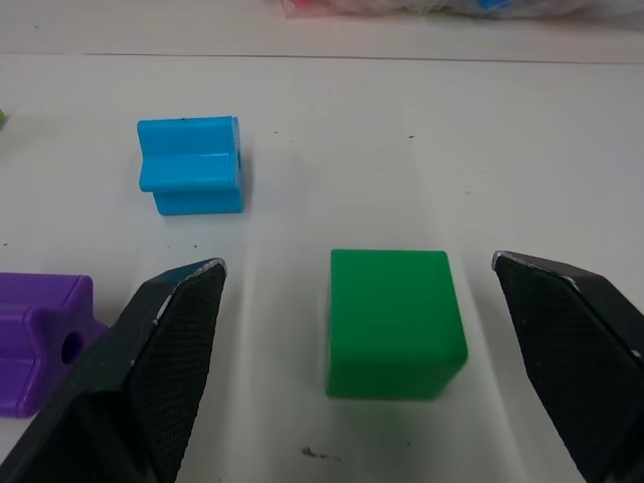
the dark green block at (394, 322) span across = 2.9cm
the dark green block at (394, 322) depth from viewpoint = 8.5cm
